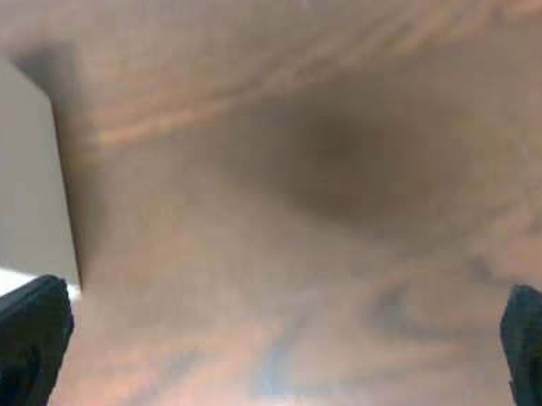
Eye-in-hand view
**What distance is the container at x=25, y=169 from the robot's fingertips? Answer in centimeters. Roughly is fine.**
Distance is 29 centimetres.

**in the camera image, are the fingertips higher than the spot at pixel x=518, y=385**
Yes.

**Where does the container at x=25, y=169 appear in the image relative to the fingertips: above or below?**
In the image, the container at x=25, y=169 is above the fingertips.

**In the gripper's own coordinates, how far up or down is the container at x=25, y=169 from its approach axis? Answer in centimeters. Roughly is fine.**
You'd move 7 centimetres down.

